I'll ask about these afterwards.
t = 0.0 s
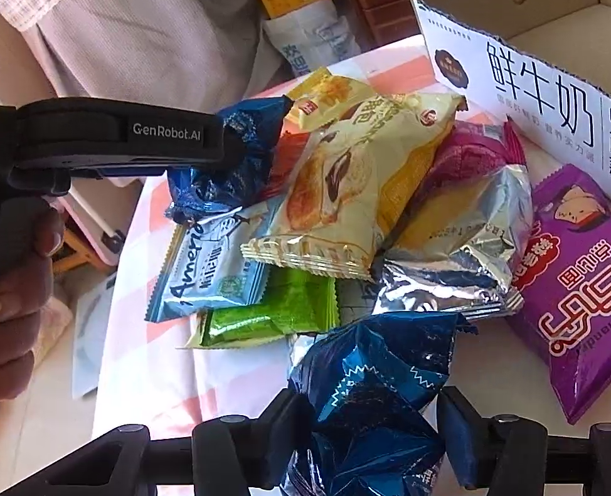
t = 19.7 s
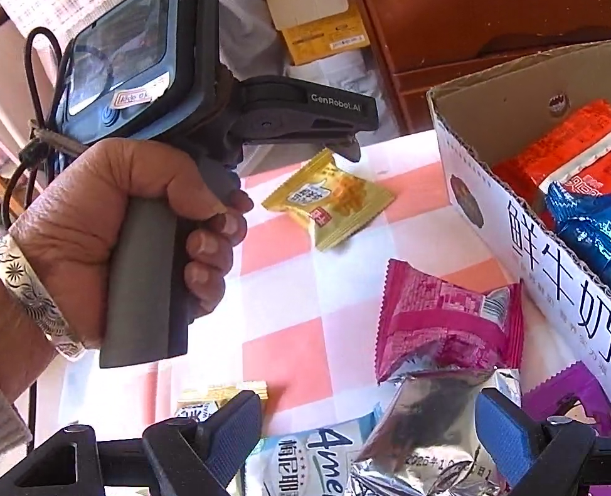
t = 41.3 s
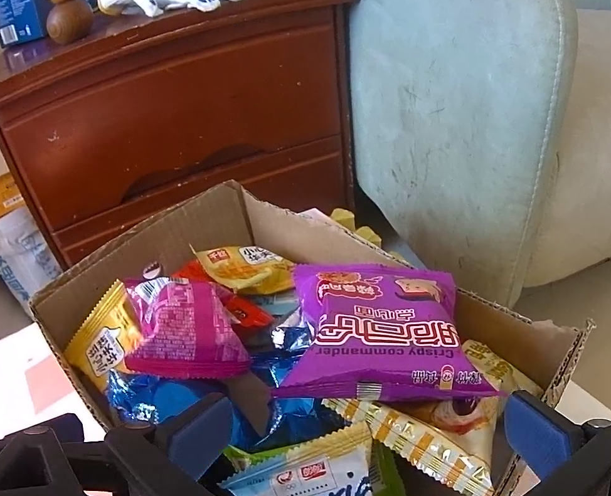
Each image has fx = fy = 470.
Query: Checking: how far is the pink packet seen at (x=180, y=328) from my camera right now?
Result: 238 millimetres
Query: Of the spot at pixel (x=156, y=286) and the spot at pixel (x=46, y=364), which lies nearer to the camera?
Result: the spot at pixel (x=156, y=286)
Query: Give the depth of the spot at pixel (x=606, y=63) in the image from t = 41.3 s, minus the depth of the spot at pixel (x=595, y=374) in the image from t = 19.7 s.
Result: 402 millimetres
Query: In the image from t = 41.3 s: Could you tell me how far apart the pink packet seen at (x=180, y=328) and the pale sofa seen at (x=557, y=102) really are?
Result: 325 millimetres
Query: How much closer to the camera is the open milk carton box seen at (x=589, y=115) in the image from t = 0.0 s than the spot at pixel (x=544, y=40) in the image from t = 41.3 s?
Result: 111 millimetres
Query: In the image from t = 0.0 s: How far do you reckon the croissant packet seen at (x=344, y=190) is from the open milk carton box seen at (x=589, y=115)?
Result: 123 millimetres
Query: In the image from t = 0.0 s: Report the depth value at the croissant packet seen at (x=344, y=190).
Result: 201 millimetres
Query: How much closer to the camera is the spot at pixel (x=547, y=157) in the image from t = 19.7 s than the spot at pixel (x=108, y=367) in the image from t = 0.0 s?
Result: 75 millimetres
